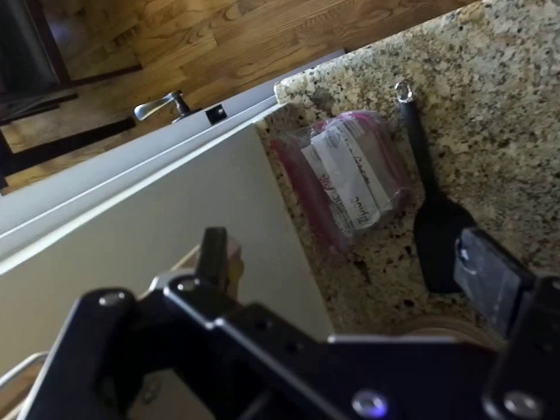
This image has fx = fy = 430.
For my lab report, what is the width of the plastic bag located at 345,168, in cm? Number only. 15.8
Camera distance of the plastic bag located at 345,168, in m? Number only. 0.610
